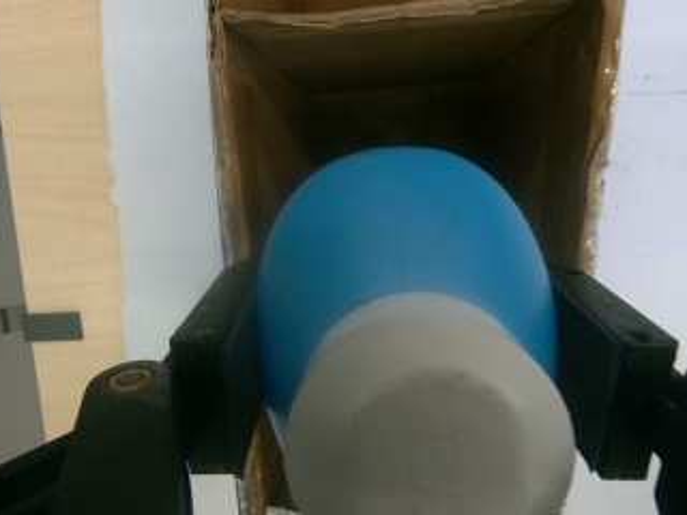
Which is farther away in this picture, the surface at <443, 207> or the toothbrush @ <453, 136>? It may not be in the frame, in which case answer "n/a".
n/a
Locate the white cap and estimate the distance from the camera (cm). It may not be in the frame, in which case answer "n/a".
<430, 423>, 5.6 cm
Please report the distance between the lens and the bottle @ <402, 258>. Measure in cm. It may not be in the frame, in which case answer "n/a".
7.8
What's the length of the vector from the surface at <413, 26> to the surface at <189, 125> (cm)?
20.6
